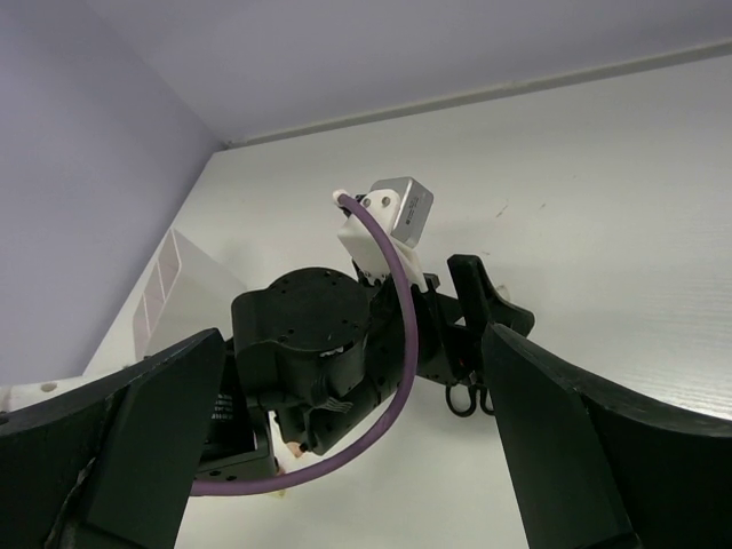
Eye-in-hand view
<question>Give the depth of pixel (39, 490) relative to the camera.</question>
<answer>6.6 centimetres</answer>
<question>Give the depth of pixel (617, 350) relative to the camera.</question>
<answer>35.9 centimetres</answer>
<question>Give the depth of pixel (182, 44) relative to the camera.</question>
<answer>76.7 centimetres</answer>
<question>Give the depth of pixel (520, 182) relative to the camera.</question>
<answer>49.8 centimetres</answer>
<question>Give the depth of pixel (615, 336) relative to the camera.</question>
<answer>36.5 centimetres</answer>
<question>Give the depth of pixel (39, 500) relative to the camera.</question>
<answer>6.6 centimetres</answer>
